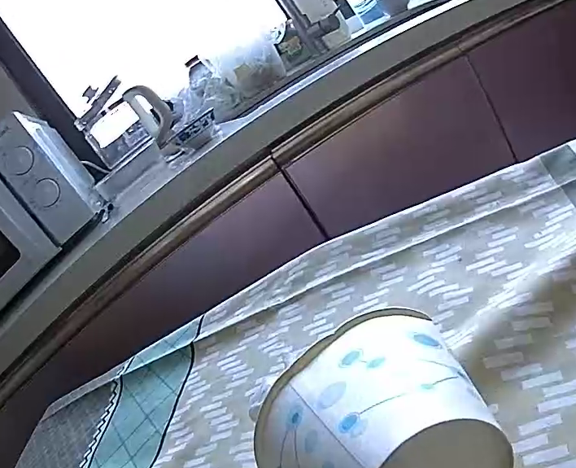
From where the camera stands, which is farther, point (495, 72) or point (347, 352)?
point (495, 72)

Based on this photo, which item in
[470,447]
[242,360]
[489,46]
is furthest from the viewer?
[489,46]

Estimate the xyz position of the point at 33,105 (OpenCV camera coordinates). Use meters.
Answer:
(-0.606, -0.344, 1.081)

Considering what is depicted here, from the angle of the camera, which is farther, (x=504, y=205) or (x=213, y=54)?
(x=213, y=54)

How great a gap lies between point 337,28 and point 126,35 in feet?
1.751

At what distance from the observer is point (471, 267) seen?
0.833 feet

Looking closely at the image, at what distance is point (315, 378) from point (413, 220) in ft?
0.631

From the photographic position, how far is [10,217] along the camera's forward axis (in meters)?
0.742

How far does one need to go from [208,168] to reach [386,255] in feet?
1.291

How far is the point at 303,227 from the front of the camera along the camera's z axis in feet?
2.294

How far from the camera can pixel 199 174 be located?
65.2 cm

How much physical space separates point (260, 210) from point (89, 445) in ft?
1.326

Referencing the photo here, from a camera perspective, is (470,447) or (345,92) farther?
(345,92)

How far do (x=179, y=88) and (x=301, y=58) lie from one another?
0.986 feet

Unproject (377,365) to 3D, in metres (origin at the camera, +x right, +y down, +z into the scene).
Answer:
(0.027, 0.039, 0.146)

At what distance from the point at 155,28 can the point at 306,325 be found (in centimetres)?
117.3

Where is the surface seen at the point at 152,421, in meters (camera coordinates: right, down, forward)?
(-0.095, 0.123, 0.316)

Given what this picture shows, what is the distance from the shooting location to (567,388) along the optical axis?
0.155 metres

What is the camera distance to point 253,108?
102.7cm

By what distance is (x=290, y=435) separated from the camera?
15.0 cm

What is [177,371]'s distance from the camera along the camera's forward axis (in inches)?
13.94

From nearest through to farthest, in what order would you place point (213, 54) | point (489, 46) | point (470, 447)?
point (470, 447)
point (489, 46)
point (213, 54)

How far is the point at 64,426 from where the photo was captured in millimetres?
409
